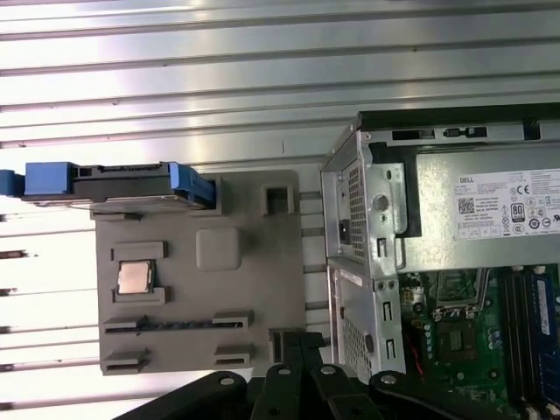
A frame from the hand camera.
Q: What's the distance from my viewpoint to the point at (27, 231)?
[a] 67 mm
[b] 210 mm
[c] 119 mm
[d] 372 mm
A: [d] 372 mm
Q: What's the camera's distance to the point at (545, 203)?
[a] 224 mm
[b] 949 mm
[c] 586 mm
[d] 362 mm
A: [a] 224 mm
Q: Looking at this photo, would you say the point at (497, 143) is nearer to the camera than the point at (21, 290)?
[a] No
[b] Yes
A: [b] Yes
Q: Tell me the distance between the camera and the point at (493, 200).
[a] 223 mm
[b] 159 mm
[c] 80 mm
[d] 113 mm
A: [a] 223 mm
